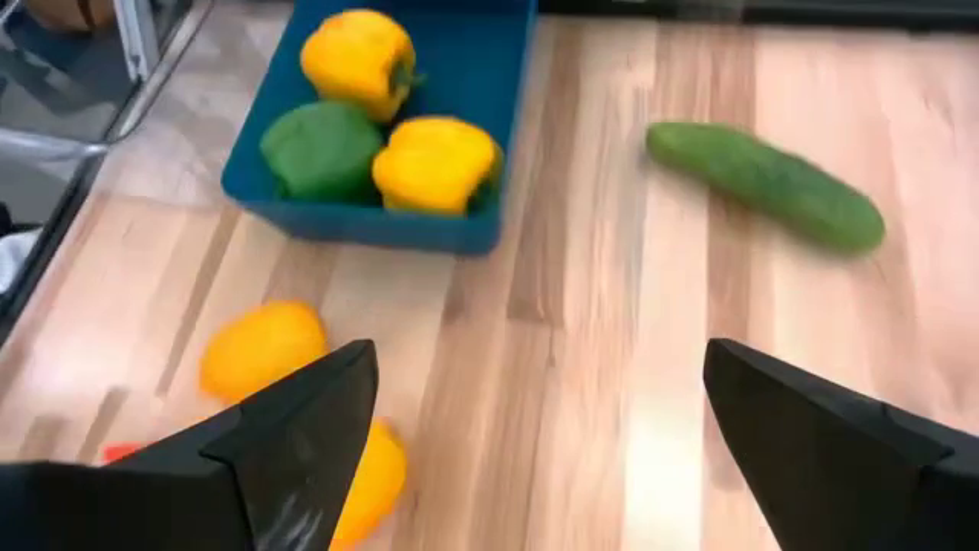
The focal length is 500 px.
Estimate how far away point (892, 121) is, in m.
0.370
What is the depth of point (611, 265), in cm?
34.4
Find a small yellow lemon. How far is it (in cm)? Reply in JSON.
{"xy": [269, 343], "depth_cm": 29.0}
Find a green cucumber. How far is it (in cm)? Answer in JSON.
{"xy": [773, 181], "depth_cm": 32.3}
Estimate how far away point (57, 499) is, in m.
0.038
